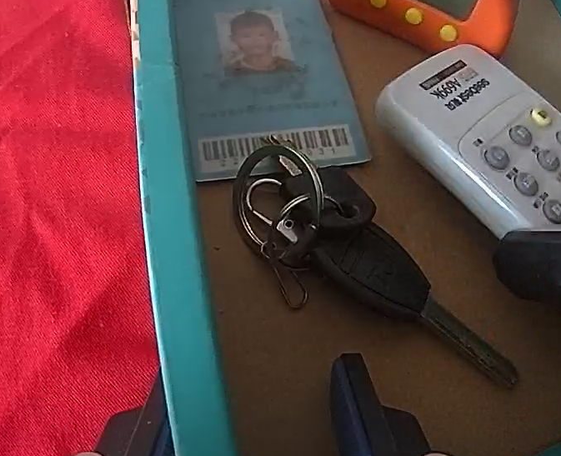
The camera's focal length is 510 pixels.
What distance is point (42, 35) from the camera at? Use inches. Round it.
Approximately 6 in
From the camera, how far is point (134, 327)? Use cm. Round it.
Approximately 13 cm
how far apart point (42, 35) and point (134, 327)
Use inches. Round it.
Approximately 5 in
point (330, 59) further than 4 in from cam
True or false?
True
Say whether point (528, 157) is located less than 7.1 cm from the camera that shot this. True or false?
False
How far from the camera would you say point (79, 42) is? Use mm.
Approximately 163 mm
